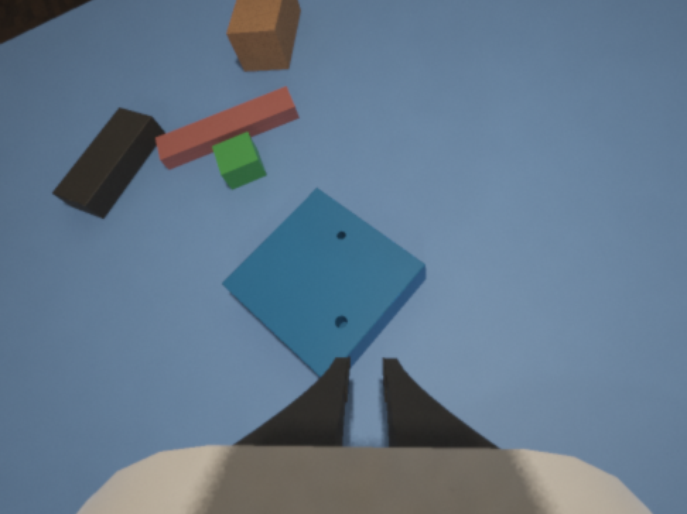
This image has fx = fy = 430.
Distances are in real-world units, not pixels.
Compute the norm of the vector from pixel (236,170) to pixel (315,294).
about 4.2 inches
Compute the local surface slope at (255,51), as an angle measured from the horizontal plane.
about 90°
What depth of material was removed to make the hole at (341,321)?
about 0.5 inches
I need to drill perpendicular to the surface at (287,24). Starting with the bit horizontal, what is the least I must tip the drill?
about 0°
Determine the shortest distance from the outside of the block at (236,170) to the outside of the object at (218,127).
about 0.5 inches
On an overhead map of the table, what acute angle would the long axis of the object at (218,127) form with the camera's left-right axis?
about 20°
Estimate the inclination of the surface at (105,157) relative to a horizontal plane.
about 0°
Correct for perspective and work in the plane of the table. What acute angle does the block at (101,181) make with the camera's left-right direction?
about 66°
